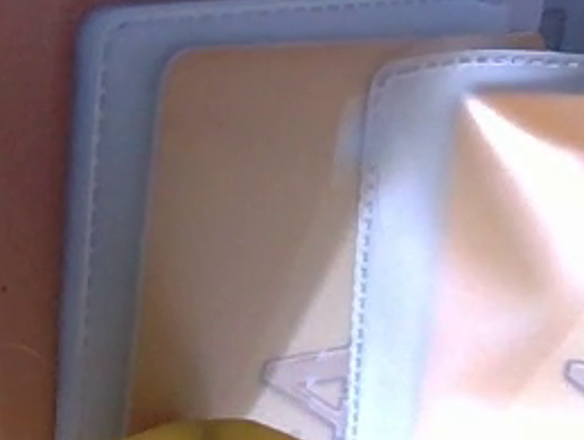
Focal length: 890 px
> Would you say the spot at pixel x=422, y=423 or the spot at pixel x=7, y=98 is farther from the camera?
The spot at pixel x=422, y=423.
